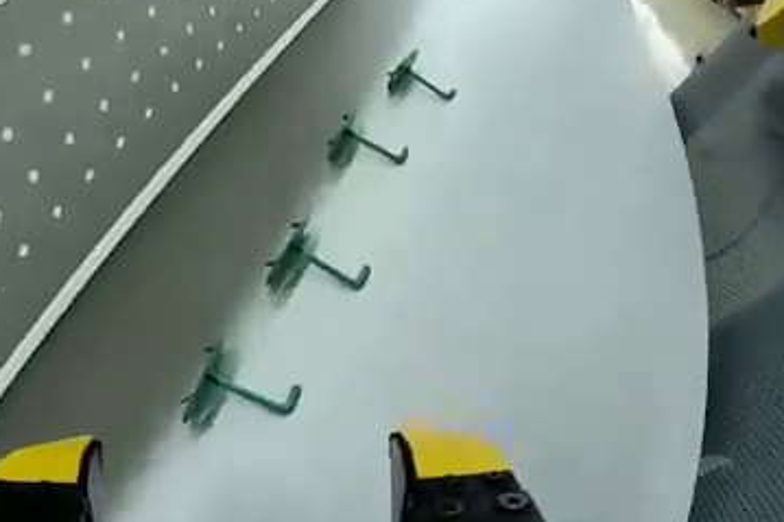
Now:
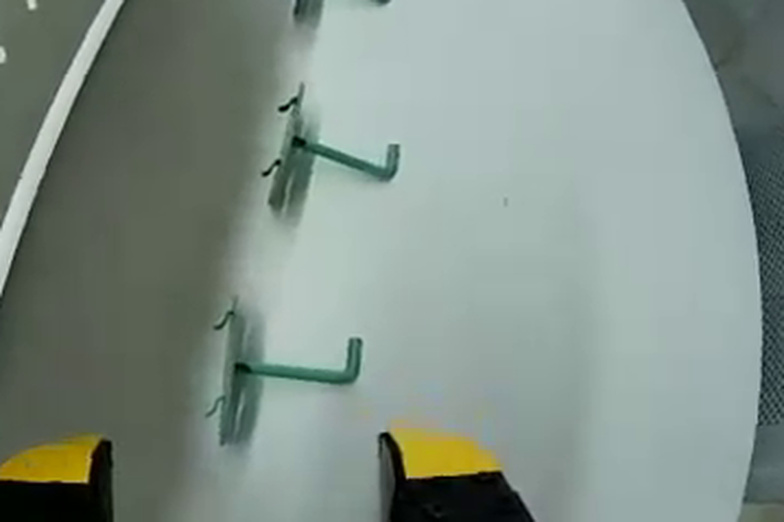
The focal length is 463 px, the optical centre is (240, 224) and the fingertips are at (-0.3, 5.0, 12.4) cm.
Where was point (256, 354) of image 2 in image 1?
[227, 375]
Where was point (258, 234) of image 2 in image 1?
[253, 302]
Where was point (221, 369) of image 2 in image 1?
[198, 375]
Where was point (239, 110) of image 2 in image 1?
[267, 220]
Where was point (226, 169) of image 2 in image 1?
[242, 257]
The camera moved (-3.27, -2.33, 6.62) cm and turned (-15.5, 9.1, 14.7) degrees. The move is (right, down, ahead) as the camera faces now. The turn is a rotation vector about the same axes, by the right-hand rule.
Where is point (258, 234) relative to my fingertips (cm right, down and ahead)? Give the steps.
In image 1: (253, 302)
Lens distortion: small
Corrected for the turn = (253, 302) rotated by (15.5, -9.1, -14.7) degrees = (183, 181)
Parallax in x = 183 - 258 = -75 px
Pixels from centre = 183 - 240 = -57 px
Depth = (focal length · move right - pixels from centre · move ahead) / parallax = (463 · (-3.27) - (-57) · 6.62) / (-75) = (-1514.01 - (-377.34)) / (-75) = -1136.67 / (-75) = 15.2 cm
Right of the camera = (x - centre x) · depth / focal length = (258 - 240) · 15.2 / 463 = 0.6 cm
Down from the camera = (y - centre y) · depth / focal length = (234 - 224) · 15.2 / 463 = 0.3 cm
From the fingertips = (right, down, depth) - fingertips = (0.6, 0.3, 15.2) - (-0.3, 5.0, 12.4) = (0.9, -4.7, 2.8) cm
Between the fingers? no
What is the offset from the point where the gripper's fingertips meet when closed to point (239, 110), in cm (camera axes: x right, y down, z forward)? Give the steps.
In image 1: (267, 220)
Lens distortion: small
Corrected for the turn = (267, 220) rotated by (15.5, -9.1, -14.7) degrees = (175, 95)
Parallax in x = 175 - 239 = -64 px
Pixels from centre = 175 - 240 = -65 px
Depth = (focal length · move right - pixels from centre · move ahead) / parallax = (463 · (-3.27) - (-65) · 6.62) / (-64) = (-1514.01 - (-430.3)) / (-64) = -1083.71 / (-64) = 16.9 cm
Right of the camera = (x - centre x) · depth / focal length = (239 - 240) · 16.9 / 463 = 0.0 cm
Down from the camera = (y - centre y) · depth / focal length = (110 - 224) · 16.9 / 463 = -4.2 cm
From the fingertips = (right, down, depth) - fingertips = (0.0, -4.2, 16.9) - (-0.3, 5.0, 12.4) = (0.3, -9.2, 4.5) cm
Between the fingers? no
